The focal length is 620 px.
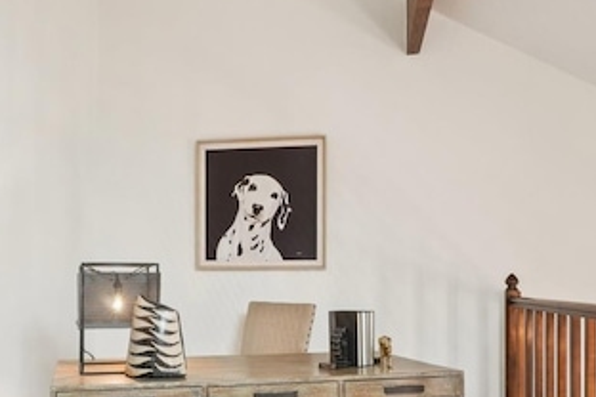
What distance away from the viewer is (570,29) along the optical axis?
322cm

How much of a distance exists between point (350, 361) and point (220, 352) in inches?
56.1

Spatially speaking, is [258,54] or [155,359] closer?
[155,359]

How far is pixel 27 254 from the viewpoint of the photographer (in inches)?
121

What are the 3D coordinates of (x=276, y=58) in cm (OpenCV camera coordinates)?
(-15, -82, 383)

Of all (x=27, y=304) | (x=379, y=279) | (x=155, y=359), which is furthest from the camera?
(x=379, y=279)

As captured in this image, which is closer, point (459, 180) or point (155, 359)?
point (155, 359)

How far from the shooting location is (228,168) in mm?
3758

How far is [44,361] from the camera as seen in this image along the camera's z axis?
317 centimetres

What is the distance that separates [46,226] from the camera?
3.30 metres

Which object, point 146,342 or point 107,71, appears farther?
point 107,71

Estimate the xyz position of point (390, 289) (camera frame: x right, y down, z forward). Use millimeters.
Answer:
(520, 527, 3591)

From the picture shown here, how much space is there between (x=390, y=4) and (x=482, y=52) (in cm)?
58

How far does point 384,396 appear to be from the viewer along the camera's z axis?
223 cm

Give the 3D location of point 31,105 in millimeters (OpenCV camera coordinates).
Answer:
(-1388, -478, 3179)

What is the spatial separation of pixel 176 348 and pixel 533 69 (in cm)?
257

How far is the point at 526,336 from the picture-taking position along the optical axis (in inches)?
127

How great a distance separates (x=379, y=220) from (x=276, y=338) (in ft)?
3.04

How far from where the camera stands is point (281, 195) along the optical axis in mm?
3705

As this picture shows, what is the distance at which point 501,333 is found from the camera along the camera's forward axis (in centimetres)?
351

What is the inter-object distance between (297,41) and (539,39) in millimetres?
1300

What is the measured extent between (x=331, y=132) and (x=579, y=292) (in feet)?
5.28

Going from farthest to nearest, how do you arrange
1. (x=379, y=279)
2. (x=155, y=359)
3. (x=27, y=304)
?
(x=379, y=279)
(x=27, y=304)
(x=155, y=359)
